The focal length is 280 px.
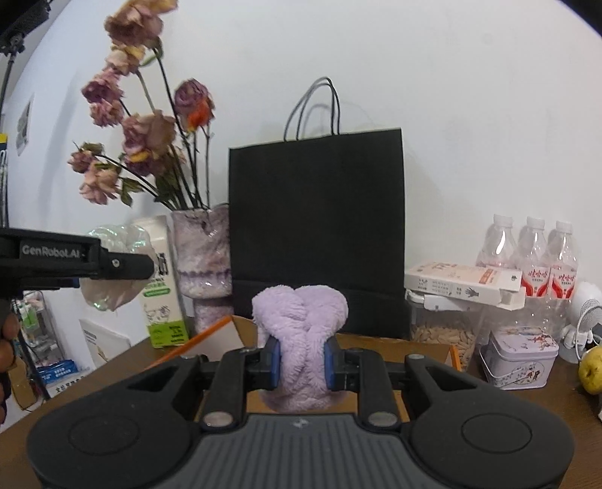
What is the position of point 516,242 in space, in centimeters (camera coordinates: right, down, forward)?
(34.4, -4.6, 35.0)

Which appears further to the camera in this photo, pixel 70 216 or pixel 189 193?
pixel 70 216

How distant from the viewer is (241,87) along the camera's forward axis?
1.459 ft

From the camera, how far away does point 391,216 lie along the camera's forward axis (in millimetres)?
308

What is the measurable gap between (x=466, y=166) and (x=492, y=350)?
10.89 inches

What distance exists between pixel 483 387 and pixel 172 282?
0.469 meters

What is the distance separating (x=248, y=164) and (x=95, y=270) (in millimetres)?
306

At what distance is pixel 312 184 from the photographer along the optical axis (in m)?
0.343

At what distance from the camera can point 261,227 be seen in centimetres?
38.5

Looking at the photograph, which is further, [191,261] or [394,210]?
[191,261]

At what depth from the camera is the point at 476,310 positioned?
29.7 centimetres

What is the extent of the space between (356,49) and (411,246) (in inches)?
13.86

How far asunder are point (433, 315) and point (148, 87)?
786mm

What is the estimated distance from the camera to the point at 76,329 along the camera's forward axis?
983mm

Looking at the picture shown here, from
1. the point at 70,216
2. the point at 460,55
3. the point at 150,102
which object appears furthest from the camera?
the point at 70,216

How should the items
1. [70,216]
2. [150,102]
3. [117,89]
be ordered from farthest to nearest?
[70,216] > [150,102] > [117,89]

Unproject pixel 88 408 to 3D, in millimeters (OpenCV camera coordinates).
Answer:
(-52, 34, 47)

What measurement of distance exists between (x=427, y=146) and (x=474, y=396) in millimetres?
414

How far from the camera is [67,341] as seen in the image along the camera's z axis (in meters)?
1.099

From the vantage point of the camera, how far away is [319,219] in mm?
350

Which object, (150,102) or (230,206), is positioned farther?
(150,102)

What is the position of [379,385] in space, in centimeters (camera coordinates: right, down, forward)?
(2.2, 3.2, 7.2)

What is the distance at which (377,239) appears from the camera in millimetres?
323
